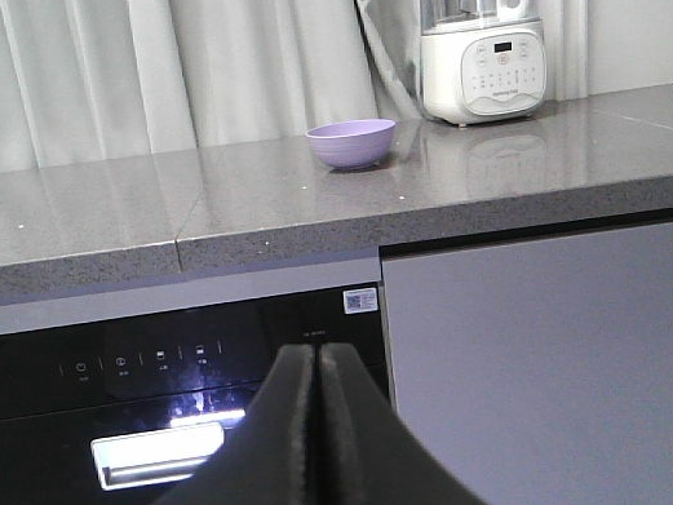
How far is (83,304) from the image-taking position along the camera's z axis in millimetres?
747

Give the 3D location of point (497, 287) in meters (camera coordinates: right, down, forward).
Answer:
(0.192, 0.041, 0.779)

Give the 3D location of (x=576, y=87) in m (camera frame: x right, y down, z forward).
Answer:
(0.489, -0.338, 1.329)

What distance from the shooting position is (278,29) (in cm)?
127.9

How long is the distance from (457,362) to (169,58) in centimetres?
83.3

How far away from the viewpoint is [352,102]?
1.321 m

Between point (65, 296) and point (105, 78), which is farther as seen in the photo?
point (105, 78)

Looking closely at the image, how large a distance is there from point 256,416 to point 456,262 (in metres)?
0.691

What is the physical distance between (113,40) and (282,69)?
0.335 metres

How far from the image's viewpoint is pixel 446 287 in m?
0.775

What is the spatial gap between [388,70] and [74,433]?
88.6cm

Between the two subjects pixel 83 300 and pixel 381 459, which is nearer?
pixel 381 459

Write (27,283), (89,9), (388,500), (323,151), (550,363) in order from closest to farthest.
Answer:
(388,500) < (27,283) < (550,363) < (323,151) < (89,9)

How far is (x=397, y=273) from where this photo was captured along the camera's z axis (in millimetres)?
765

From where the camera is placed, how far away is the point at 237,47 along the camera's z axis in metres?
1.278

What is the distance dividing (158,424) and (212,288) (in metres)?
0.198

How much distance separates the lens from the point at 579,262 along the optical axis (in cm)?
77.5

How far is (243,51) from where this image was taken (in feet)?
4.196

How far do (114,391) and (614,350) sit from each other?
618 mm

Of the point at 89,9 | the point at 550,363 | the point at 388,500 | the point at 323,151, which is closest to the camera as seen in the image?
the point at 388,500

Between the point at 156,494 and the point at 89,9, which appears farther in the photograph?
the point at 89,9

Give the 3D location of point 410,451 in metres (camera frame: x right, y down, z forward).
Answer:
(0.009, 0.025, 0.084)

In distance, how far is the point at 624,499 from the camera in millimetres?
906
